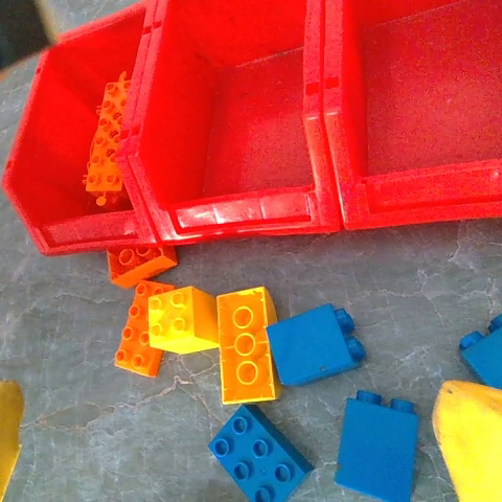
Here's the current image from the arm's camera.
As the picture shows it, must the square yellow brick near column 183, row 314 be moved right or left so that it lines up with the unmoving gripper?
right
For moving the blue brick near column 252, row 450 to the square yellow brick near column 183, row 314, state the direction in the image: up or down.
up
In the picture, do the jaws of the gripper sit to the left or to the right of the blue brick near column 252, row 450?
left
